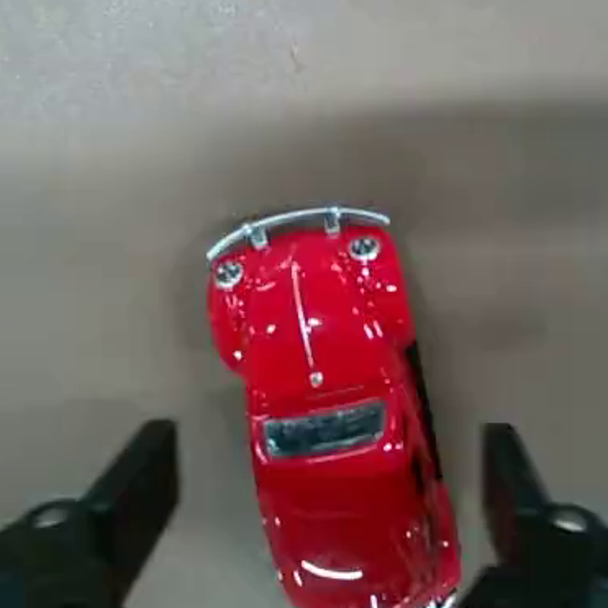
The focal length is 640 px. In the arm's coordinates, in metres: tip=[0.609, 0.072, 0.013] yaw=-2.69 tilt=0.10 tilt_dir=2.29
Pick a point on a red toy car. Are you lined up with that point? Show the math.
Red toy car: pixel (331, 440)
Spot straight below the gripper: (333, 441)
Error right in the image ~ 0.001 m
Error up in the image ~ 0.014 m
Image right, in the arm's axes = (cos(yaw), sin(yaw)) = (cos(-2.69), sin(-2.69)) = (-0.900, -0.436)
Image up, in the arm's axes = (-sin(yaw), cos(yaw)) = (0.436, -0.900)
Move = error right * image right + error up * image up = 0.001 * (-0.900, -0.436) + 0.014 * (0.436, -0.900) = (0.005, -0.013) m
New position = tip + move = (0.609, 0.072) + (0.005, -0.013) = (0.614, 0.059) m
Length of the move = sqrt(0.005**2 + (-0.013)**2) = 0.014 m
Lined up (within 0.02 m)? 0.014 < 0.02, so yes
